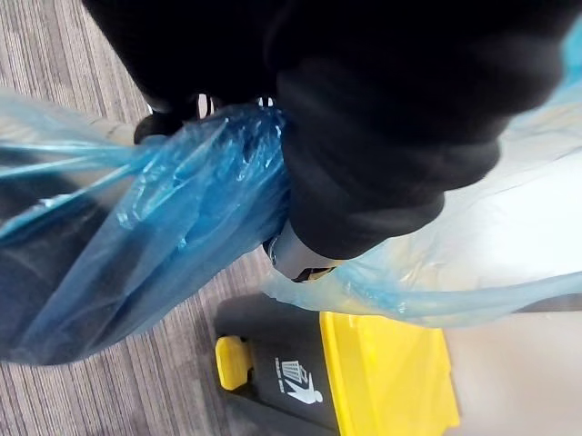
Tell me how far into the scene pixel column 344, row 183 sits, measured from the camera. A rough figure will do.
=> 7 centimetres.
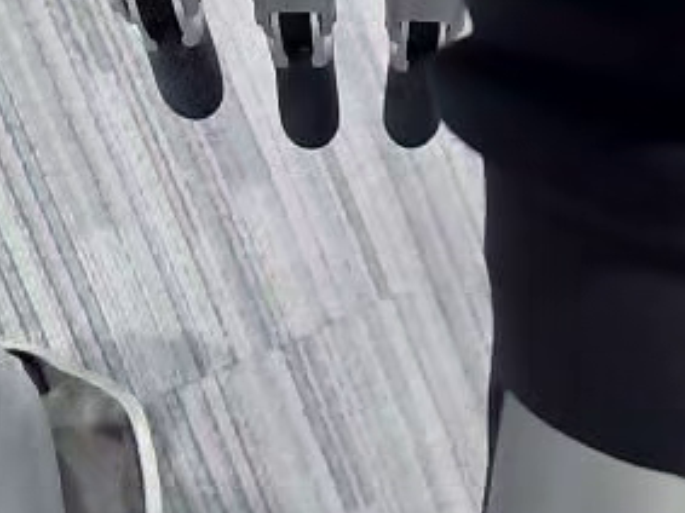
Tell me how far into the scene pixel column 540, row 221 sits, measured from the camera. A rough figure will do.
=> 6 centimetres.
